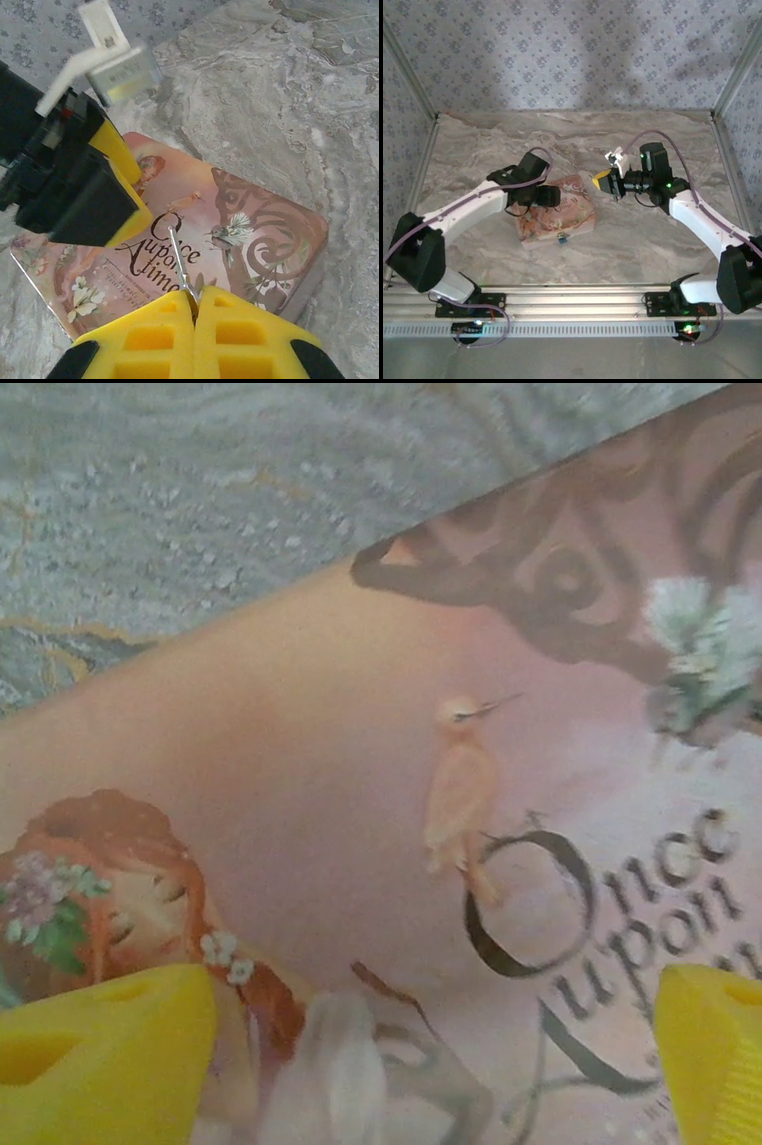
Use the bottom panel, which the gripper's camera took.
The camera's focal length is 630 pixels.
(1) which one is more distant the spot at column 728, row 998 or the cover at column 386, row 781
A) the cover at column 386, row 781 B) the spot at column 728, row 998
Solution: A
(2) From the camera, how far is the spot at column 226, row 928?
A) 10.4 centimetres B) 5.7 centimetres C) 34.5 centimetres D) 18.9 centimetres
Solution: A
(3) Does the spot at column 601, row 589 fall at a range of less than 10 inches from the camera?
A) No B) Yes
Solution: B
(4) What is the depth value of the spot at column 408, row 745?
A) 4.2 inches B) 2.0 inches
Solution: A
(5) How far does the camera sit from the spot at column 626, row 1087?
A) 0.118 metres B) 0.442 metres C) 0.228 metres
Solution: A
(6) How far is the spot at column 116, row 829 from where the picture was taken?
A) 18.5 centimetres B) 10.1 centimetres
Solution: B
